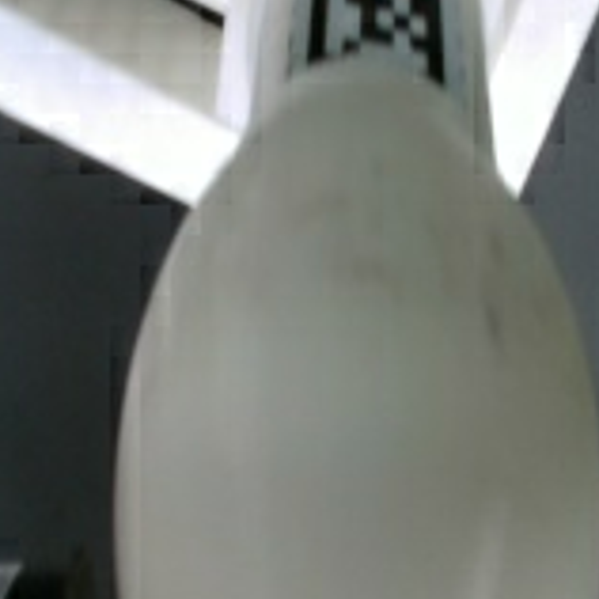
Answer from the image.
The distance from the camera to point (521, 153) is 0.17 m.
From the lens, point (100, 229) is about 0.23 m away.
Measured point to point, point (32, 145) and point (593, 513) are 0.20 m apart.
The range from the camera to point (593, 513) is 0.07 m.
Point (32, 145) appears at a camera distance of 0.22 m.
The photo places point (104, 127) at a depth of 0.18 m.
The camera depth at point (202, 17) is 0.19 m.
